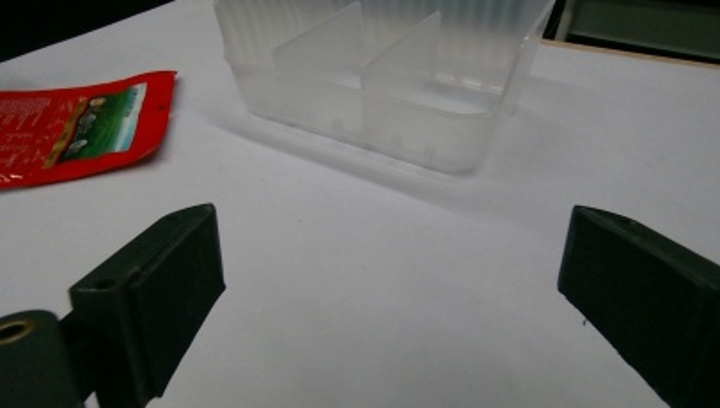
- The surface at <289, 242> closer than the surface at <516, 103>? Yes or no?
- Yes.
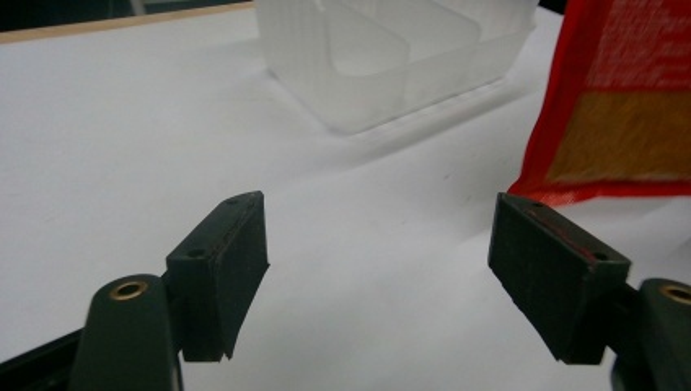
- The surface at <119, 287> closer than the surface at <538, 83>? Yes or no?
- Yes.
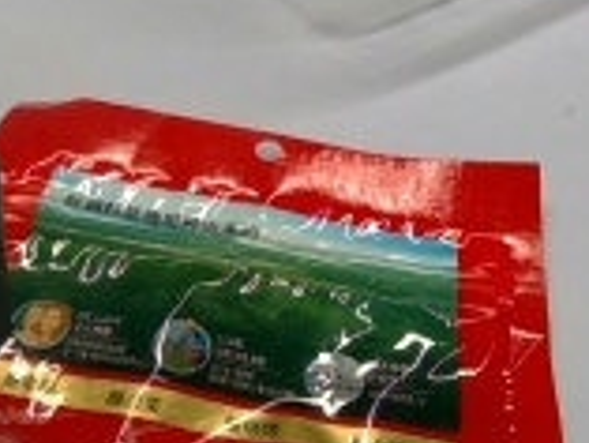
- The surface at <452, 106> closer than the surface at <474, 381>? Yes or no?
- No.
